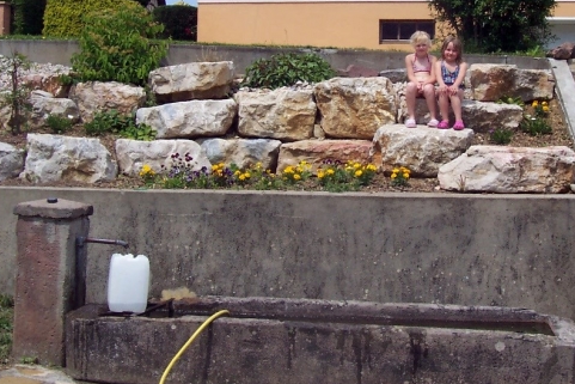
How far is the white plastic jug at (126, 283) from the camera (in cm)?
521.9
